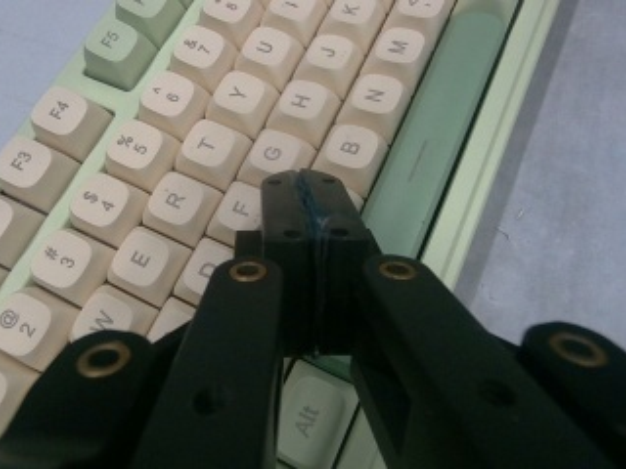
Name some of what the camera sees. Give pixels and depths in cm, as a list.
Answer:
- letter keys [214,147]: 12.0 cm
- green space bar [437,126]: 12.1 cm

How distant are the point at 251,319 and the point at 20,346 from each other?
2.90 inches

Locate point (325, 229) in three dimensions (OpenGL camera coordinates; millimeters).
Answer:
(2, 1, -85)

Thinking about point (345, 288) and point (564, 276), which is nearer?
point (345, 288)

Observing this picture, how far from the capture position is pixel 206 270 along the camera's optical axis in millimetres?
108

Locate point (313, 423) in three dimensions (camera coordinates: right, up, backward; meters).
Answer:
(0.000, -0.042, -0.096)

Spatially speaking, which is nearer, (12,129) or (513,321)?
(513,321)

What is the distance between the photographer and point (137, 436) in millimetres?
54

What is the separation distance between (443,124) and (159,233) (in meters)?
0.084

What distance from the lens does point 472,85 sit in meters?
0.125

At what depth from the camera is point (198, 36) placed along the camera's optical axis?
0.428 feet

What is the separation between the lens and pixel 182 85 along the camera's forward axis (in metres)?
0.125

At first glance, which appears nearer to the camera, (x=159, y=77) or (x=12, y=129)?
(x=159, y=77)

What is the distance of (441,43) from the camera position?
135 mm

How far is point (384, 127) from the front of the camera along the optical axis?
12.2cm

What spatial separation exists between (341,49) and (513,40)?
5.5cm

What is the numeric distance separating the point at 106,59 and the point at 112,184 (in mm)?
44

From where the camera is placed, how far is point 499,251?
136mm
